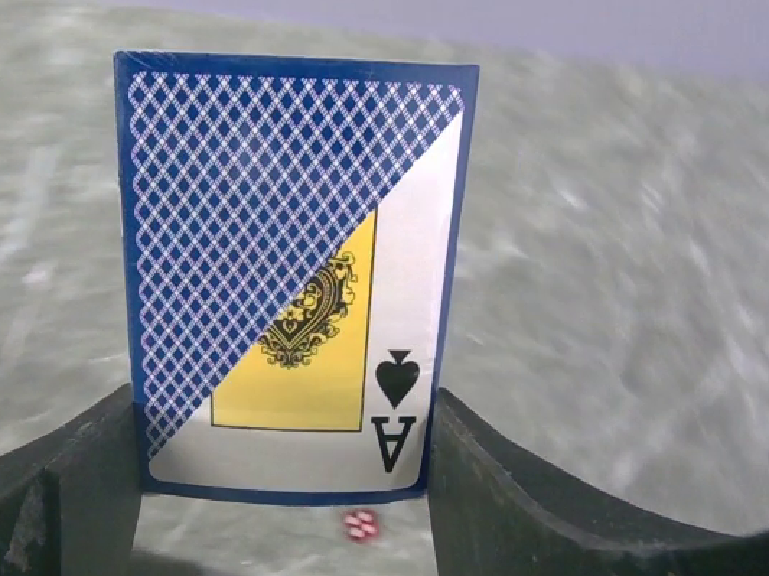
(1) what length is the card deck @ (296,156)
In cm, please.
Solution: around 8.8 cm
(2) what is distance of the card deck @ (296,156) to the camera
In cm, please.
Solution: It's about 11.4 cm away.
(3) What width must the gripper clear to close on the card deck @ (296,156) (cm)?
Solution: It's about 6.2 cm across.
(4) What's the depth to the red die @ (359,518) (cm)?
Solution: 40.7 cm.
